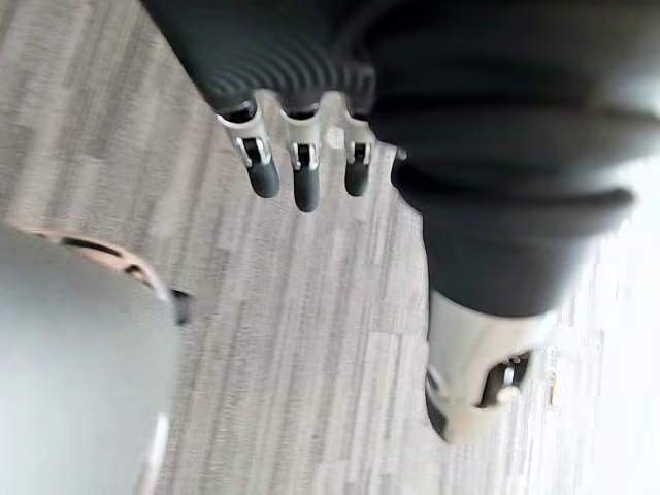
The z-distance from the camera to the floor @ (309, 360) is 69.3 cm.
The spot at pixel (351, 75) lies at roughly 6.7 cm from the camera.
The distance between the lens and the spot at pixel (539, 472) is 106.8 cm.
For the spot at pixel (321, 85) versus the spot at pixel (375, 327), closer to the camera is the spot at pixel (321, 85).
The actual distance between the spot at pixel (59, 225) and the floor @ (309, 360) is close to 51.6 cm.
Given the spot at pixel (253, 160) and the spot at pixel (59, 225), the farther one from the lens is the spot at pixel (59, 225).
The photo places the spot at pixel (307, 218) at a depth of 70.5 cm.
